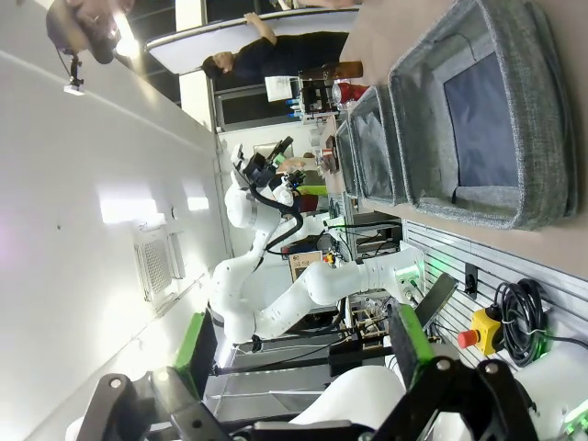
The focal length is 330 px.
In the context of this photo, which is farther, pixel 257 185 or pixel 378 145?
pixel 257 185

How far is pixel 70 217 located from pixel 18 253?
0.579m

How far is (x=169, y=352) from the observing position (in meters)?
2.968

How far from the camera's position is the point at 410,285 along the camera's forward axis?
3.490ft

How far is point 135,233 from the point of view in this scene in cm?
282.8

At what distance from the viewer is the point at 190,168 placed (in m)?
4.697

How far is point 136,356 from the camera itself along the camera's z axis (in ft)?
7.758

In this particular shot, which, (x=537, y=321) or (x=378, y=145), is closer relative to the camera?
(x=537, y=321)

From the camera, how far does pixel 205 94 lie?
515.2cm

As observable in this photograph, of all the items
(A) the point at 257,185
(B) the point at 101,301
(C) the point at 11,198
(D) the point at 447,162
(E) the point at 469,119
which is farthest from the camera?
(B) the point at 101,301

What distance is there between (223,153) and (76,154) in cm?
396.6

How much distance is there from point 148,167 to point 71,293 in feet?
6.087

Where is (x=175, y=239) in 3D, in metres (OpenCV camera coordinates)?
(-1.396, 0.137, 3.717)

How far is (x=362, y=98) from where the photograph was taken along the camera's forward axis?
2.029ft

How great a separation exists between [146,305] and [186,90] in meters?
3.849

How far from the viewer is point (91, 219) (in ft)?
7.075

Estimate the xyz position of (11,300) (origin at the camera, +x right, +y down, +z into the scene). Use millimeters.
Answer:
(-1463, 379, 1239)

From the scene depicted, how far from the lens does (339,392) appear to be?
38.0 centimetres

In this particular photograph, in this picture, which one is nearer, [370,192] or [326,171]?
[370,192]

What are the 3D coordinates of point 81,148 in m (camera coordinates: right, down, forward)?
(-1.607, -0.596, 2.103)

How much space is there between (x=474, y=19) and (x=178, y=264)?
3.815 meters

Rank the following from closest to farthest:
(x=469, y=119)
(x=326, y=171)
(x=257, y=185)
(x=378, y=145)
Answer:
(x=469, y=119) → (x=378, y=145) → (x=257, y=185) → (x=326, y=171)

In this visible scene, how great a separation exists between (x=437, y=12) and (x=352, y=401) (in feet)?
1.872
